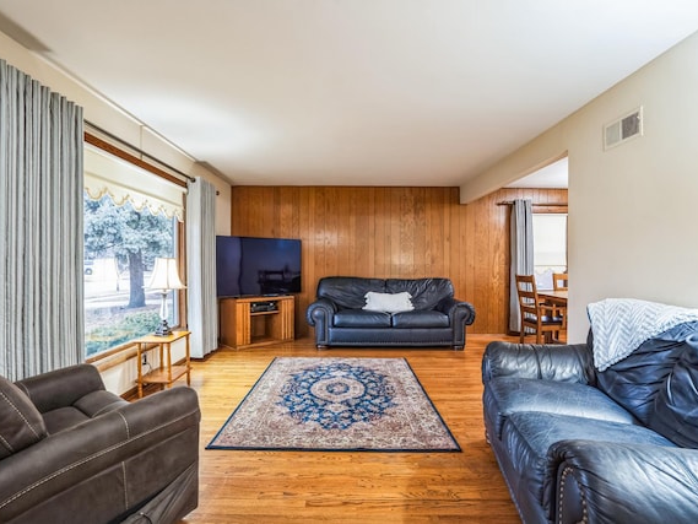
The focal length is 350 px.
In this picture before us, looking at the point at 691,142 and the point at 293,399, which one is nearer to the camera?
the point at 691,142

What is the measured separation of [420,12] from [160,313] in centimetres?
365

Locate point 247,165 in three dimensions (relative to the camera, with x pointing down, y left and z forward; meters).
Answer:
(-1.26, 1.33, 4.51)

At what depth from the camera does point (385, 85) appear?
2.43 metres

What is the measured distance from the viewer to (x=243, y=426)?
2.53 metres

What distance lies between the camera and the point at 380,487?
1.89 meters

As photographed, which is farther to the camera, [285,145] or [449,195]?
[449,195]

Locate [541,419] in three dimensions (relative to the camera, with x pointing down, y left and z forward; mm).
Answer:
(706, -865, 1591)

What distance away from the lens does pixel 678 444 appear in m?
1.48

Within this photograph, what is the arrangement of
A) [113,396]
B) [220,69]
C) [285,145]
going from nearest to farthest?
[113,396]
[220,69]
[285,145]

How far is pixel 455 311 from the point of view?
15.8 feet

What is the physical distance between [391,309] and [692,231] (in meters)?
3.54

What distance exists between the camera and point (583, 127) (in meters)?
2.83

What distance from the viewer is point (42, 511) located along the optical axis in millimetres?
1079

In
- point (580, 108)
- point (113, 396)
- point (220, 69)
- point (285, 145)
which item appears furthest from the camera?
point (285, 145)

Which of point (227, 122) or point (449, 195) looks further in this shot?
point (449, 195)

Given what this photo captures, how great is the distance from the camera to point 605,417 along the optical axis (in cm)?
170

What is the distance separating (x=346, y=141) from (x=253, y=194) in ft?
8.71

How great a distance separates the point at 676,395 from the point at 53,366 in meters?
3.24

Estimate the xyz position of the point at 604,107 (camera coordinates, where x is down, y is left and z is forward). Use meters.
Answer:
(-1.13, -1.86, 2.59)

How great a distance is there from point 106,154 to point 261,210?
3.11 m

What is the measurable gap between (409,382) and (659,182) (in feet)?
8.13

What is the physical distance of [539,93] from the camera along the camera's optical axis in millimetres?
2589
